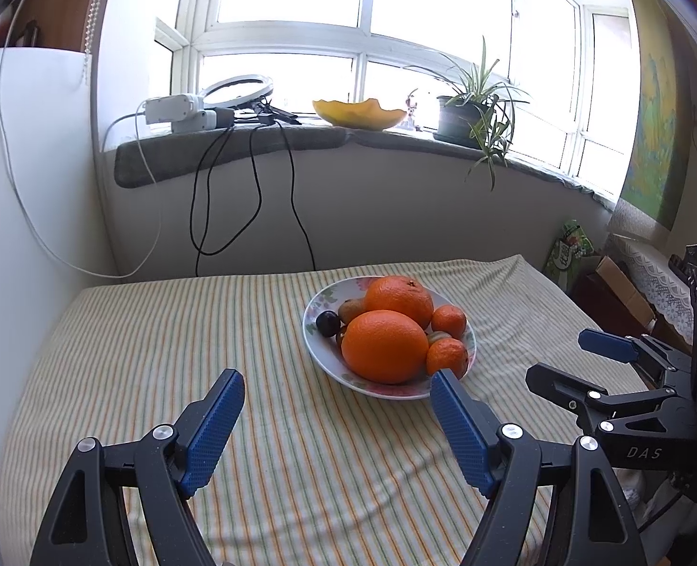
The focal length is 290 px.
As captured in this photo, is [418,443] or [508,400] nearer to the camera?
[418,443]

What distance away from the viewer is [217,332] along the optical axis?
0.289 metres

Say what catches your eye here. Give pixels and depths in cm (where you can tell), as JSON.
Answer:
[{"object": "potted plant", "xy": [467, 117], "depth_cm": 49.0}, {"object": "yellow bowl", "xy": [358, 112], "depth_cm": 44.9}, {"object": "dark plum", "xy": [328, 321], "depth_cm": 27.1}, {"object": "white panel", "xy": [25, 193]}, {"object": "window sill", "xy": [296, 139]}, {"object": "brownish fruit", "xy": [351, 310]}]

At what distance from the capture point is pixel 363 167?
500mm

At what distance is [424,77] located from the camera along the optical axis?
3.601ft

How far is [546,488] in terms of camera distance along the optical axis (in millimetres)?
162

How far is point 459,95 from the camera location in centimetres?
49.5

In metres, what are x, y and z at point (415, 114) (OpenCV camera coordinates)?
(0.295, -0.734, 1.098)

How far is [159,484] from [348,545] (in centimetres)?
15.7

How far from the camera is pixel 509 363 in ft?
0.958

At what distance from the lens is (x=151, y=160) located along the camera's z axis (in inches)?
14.86

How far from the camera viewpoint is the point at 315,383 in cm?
25.4

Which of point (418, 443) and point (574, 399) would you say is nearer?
point (574, 399)

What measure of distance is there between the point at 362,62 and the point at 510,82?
0.885 meters

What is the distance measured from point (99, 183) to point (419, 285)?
55.5 centimetres

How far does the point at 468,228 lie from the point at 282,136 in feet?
1.498

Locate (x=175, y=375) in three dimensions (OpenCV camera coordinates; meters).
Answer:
(-0.167, 0.088, 0.236)

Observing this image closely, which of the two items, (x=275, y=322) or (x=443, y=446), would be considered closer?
(x=443, y=446)
